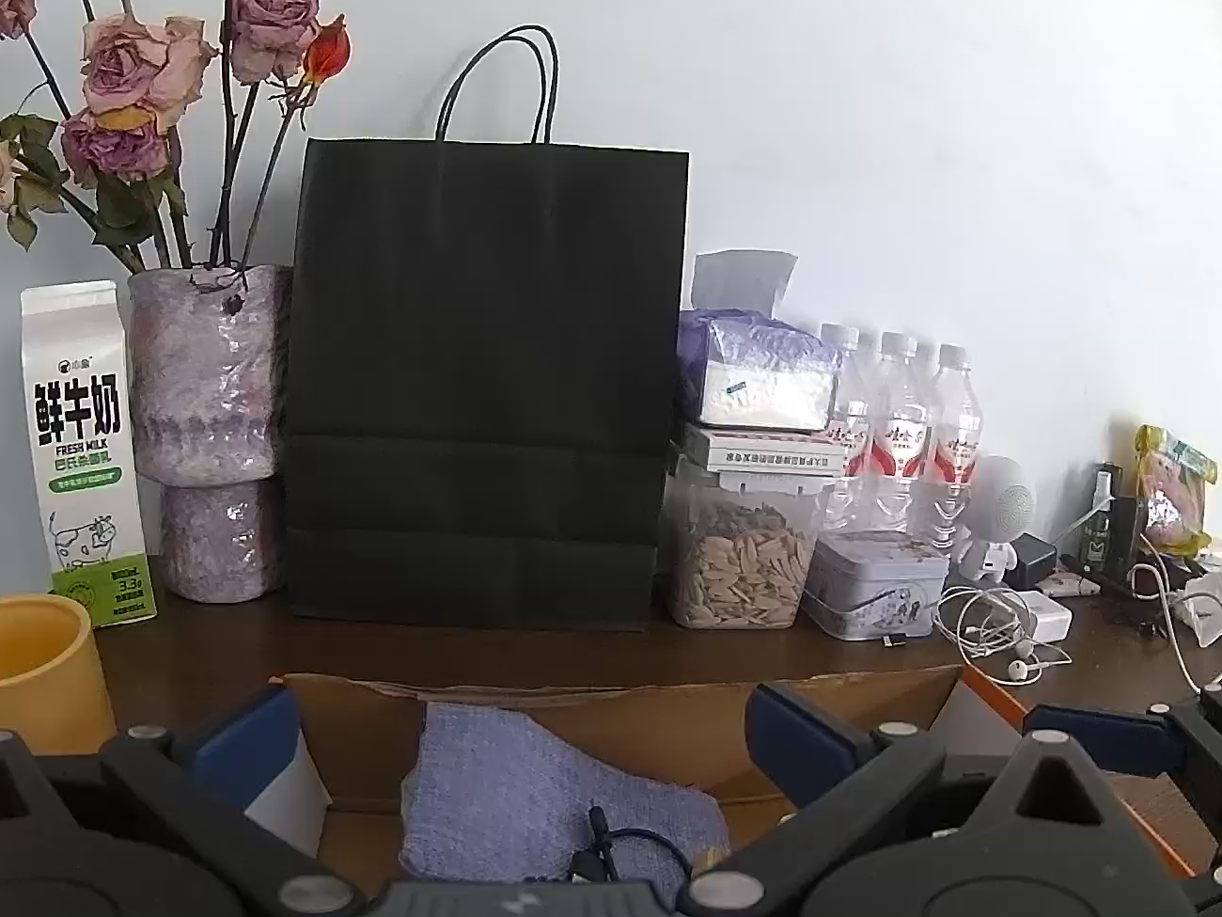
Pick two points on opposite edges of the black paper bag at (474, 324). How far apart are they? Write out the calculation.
Actual size ≈ 24.7 cm
Endpoints: (291, 313), (675, 337)
Apparent size = √((675 − 291)² + (337 − 313)²) = 385 px
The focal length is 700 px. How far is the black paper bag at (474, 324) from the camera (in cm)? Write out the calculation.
Depth = focal length × actual size ÷ apparent size = 700 × 24.7 ÷ 385 = 44.9 cm
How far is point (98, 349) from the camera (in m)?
0.377
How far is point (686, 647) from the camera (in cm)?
46.9
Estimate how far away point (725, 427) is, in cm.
43.4
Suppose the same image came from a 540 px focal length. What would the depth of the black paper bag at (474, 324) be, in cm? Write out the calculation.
Depth = focal length × actual size ÷ apparent size = 540 × 24.7 ÷ 385 = 34.6 cm
